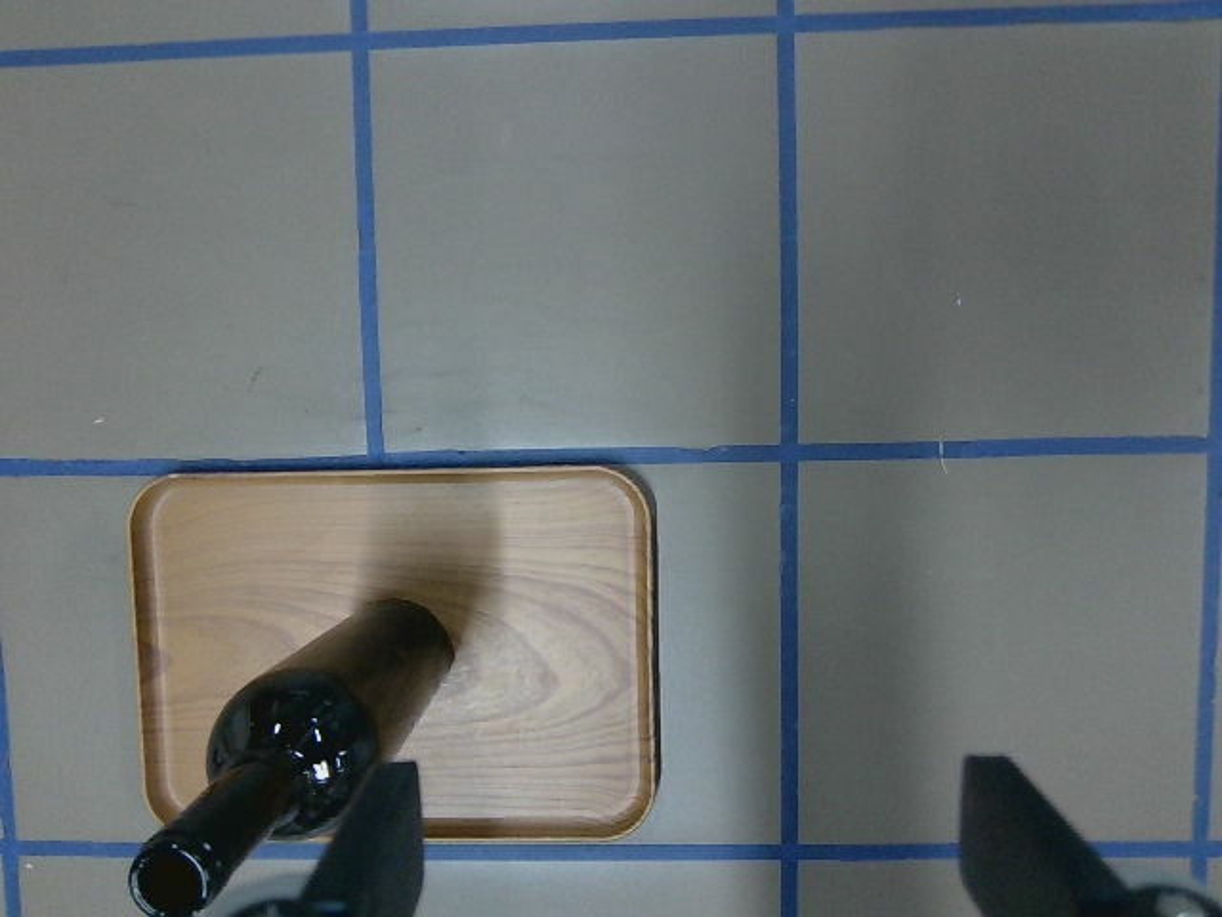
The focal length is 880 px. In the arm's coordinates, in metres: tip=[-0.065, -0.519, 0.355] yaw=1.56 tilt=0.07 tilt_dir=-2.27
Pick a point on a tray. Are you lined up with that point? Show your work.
Tray: at (531, 744)
Going straight down, the gripper lands at: (669, 519)
Gap right in the image: about -0.085 m
Gap up in the image: about -0.136 m
Image right, in the arm's axes = (cos(yaw), sin(yaw)) = (cos(1.56), sin(1.56)) = (0.011, 1.000)
Image up, in the arm's axes = (-sin(yaw), cos(yaw)) = (-1.000, 0.011)
Move = gap right * image right + gap up * image up = -0.085 * (0.011, 1.000) + (-0.136) * (-1.000, 0.011) = (0.135, -0.086) m
Target = tip + move = (-0.065, -0.519) + (0.135, -0.086) = (0.070, -0.605) m
Length of the move = sqrt(0.135^2 + (-0.086)^2) = 0.160 m
Lined up (within 0.02 m)? 0.160 >= 0.02, so no
